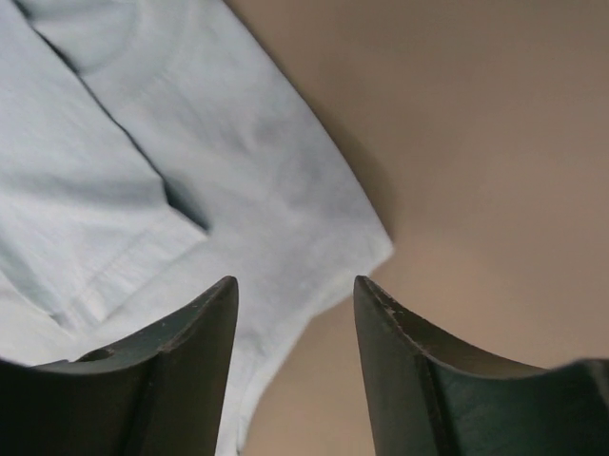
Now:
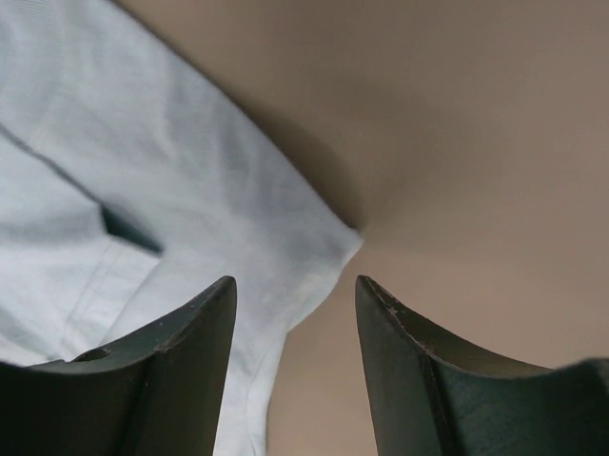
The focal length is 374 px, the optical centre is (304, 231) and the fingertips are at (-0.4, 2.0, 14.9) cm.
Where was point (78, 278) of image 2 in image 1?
[117, 242]
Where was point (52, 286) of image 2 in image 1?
[86, 245]
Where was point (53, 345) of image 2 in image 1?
[63, 303]
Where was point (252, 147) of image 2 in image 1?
[324, 155]
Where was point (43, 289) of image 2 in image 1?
[74, 246]
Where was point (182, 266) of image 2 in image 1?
[222, 247]
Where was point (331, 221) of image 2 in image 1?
[375, 226]
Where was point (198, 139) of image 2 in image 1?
[278, 140]
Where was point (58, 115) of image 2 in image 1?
[154, 96]
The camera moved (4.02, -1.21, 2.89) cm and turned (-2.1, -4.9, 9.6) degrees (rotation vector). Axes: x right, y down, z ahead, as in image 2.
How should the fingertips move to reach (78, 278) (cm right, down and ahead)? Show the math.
Match in image 1: (117, 242)
Lens distortion: small
Without the rotation = (117, 242) rotated by (2.1, 4.9, -9.6) degrees = (159, 255)
Parallax in x = 159 - 78 = 81 px
Pixels from centre = 159 - 304 = -145 px
Depth = (focal length * move right - pixels from centre * move ahead) / parallax = (374 * 4.02 - (-145) * 2.89) / 81 = (1503.48 - (-419.05)) / 81 = 1922.53 / 81 = 23.7 cm
Right of the camera: about -14.5 cm
Down from the camera: about 3.1 cm
Offset = (right, down, depth) - fingertips = (-14.5, 3.1, 23.7) - (-0.4, 2.0, 14.9) = (-14.1, 1.1, 8.8) cm
Between the fingers? no
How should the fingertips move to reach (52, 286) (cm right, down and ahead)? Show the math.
Match in image 1: (86, 245)
Lens distortion: small
Without the rotation = (86, 245) rotated by (2.1, 4.9, -9.6) degrees = (131, 263)
Parallax in x = 131 - 52 = 79 px
Pixels from centre = 131 - 304 = -173 px
Depth = (focal length * move right - pixels from centre * move ahead) / parallax = (374 * 4.02 - (-173) * 2.89) / 79 = (1503.48 - (-499.97)) / 79 = 2003.45 / 79 = 25.4 cm
Right of the camera: about -17.4 cm
Down from the camera: about 3.8 cm
Offset = (right, down, depth) - fingertips = (-17.4, 3.8, 25.4) - (-0.4, 2.0, 14.9) = (-17.0, 1.8, 10.5) cm
Between the fingers? no
